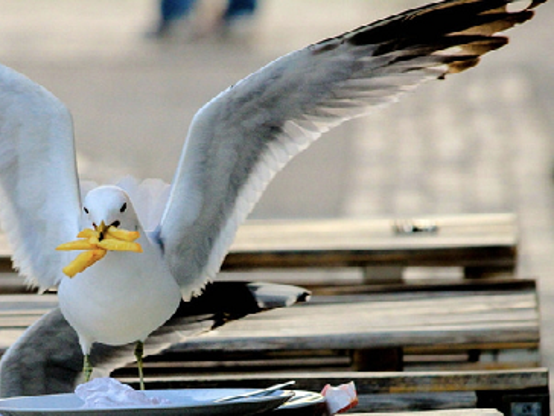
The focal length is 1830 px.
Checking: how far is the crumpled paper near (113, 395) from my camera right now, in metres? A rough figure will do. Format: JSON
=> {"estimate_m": 1.5}
